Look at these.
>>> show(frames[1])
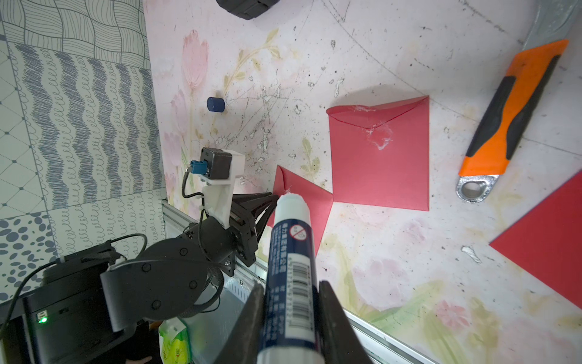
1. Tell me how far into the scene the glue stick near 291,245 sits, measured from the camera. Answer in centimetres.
10.0 cm
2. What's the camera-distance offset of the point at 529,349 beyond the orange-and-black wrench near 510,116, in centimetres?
2.6 cm
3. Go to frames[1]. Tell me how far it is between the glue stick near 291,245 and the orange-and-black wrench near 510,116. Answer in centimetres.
19.6 cm
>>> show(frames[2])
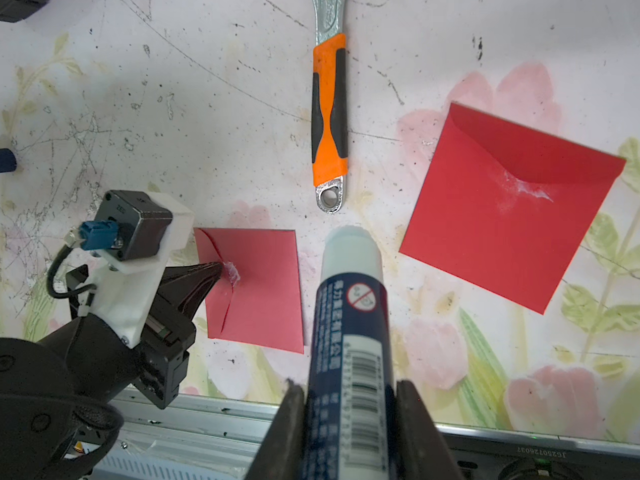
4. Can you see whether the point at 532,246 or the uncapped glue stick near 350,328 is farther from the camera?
the point at 532,246
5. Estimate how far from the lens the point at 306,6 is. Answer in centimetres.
23.6 cm
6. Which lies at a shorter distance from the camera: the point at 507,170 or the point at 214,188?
the point at 507,170
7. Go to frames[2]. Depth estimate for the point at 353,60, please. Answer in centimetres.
23.5 cm
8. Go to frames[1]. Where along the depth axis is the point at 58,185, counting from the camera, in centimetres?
51.0 cm
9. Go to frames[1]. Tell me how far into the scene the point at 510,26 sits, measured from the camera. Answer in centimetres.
15.9 cm
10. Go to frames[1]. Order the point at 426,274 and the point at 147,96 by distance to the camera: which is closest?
the point at 426,274
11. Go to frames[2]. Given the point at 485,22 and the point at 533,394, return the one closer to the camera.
the point at 485,22
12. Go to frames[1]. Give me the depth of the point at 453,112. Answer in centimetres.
18.9 cm
